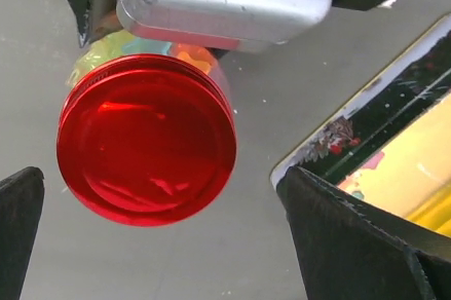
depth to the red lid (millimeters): 136
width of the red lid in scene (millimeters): 60
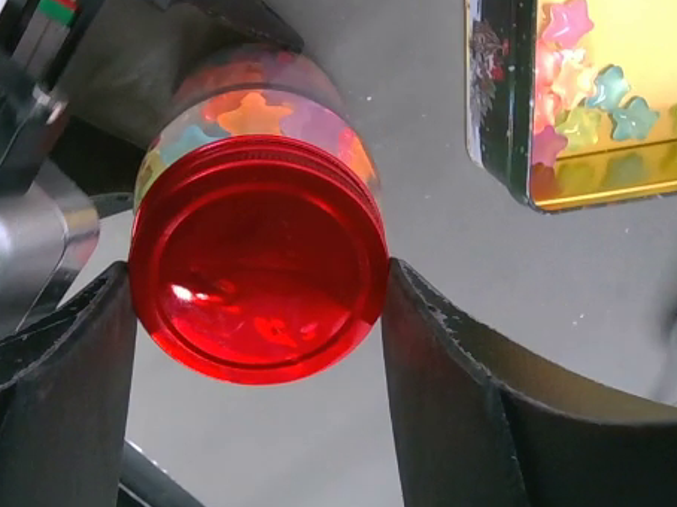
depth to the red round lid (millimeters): 139
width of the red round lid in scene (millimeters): 61
